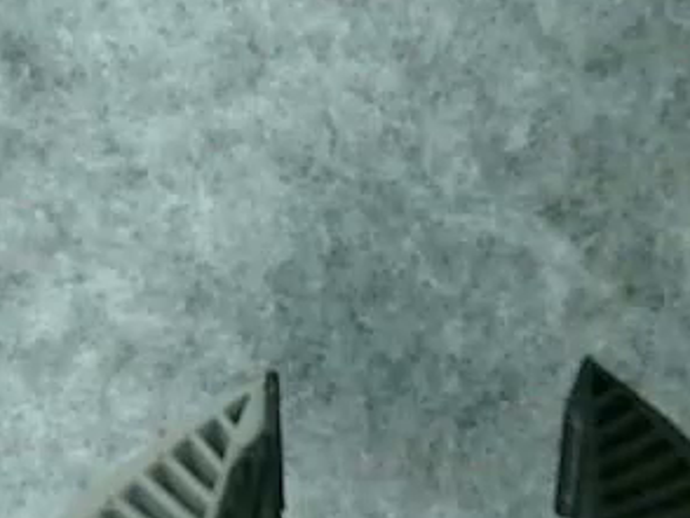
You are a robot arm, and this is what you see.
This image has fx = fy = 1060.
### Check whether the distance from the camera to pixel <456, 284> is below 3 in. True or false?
false

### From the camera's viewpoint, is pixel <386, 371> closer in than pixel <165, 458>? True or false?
false

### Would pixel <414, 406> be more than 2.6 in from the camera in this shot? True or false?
true

